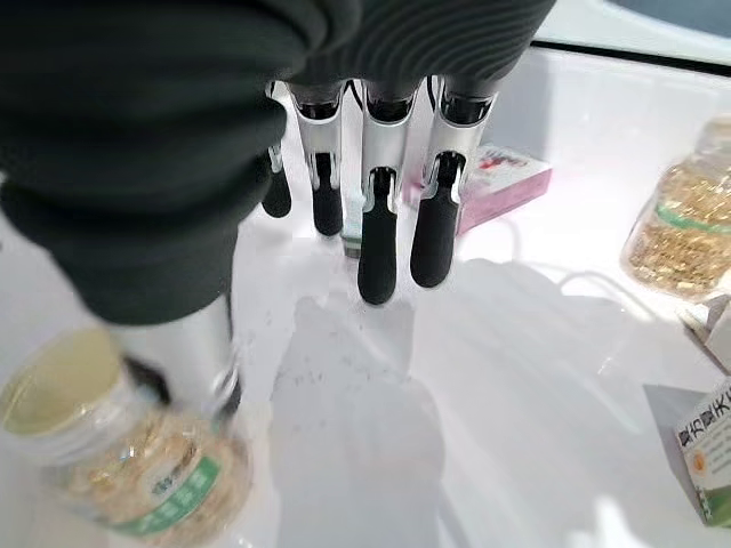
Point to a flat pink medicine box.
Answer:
(508, 176)

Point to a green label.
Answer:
(177, 502)

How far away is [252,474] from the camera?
160mm

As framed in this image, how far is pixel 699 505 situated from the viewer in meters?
0.130

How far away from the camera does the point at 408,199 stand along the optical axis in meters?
0.300

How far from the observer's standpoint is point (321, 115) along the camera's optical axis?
10.8 centimetres

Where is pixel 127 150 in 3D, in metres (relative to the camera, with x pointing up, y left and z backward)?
(0.014, 0.026, -0.040)

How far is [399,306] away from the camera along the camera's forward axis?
222 millimetres

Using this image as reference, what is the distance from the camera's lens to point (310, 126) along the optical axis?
0.112m

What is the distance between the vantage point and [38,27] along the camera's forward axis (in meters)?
0.033

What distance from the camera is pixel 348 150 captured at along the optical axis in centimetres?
28.7

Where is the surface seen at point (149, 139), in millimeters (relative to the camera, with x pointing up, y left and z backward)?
(16, 24, -40)
